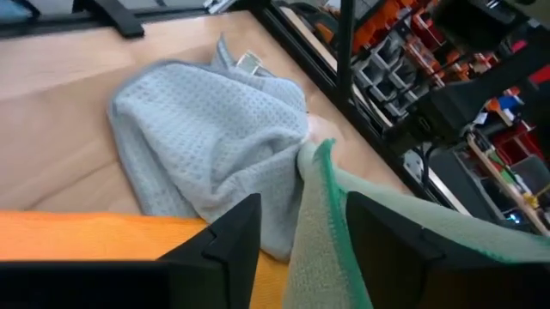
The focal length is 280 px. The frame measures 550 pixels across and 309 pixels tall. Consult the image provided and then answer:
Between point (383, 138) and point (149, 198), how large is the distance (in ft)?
1.412

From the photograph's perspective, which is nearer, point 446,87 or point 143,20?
point 143,20

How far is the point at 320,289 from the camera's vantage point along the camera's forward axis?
0.125 m

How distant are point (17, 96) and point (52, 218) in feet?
0.300

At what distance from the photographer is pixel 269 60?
1.440ft

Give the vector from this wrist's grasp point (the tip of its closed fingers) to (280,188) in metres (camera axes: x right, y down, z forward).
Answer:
(-0.006, 0.013, 0.159)

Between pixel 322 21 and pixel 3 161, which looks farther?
pixel 322 21

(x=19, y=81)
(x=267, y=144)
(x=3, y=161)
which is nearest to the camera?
(x=3, y=161)

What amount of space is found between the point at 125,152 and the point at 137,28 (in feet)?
0.488

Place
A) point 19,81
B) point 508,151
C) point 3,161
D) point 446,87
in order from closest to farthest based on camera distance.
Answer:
point 3,161, point 19,81, point 446,87, point 508,151

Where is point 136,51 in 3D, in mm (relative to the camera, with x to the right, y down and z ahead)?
(-136, -101, 268)

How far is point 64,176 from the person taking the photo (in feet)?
0.573

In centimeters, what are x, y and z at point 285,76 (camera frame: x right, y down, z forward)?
(1.6, -12.6, 44.4)

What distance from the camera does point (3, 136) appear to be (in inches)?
6.52

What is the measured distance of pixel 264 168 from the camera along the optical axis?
25.9cm

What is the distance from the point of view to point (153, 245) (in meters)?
0.179

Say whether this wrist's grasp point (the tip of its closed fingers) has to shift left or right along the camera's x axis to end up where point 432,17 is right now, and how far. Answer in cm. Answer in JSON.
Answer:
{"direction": "right", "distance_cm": 5.7}

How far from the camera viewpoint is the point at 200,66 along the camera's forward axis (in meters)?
0.287

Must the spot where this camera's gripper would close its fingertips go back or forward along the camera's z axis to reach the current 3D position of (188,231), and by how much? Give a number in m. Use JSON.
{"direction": "forward", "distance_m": 0.091}

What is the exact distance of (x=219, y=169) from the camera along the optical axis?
236 mm

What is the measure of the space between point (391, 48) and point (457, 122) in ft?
5.595

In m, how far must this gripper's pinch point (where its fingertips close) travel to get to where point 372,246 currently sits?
0.033

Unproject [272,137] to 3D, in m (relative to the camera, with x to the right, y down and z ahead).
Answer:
(-0.003, -0.018, 0.282)

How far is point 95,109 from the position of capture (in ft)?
0.695

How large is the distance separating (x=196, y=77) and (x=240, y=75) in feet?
0.197

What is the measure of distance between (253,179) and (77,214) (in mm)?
129

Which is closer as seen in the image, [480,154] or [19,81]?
[19,81]
